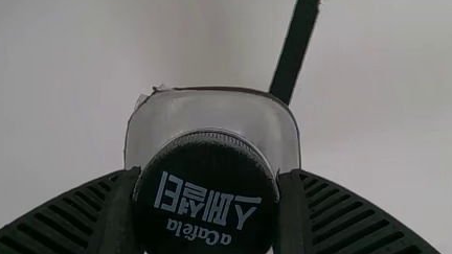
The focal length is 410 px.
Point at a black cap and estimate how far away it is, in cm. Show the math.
Location: (207, 190)
Edges: (134, 205), (276, 205)
Span in the image = 276 - 134 = 142 px
Physical span ~ 3.7 cm
Depth = focal length * physical span / span in the image = 410 * 3.7 / 142 = 10.7 cm
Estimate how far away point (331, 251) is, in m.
0.086
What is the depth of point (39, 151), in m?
0.305
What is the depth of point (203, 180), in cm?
10.5
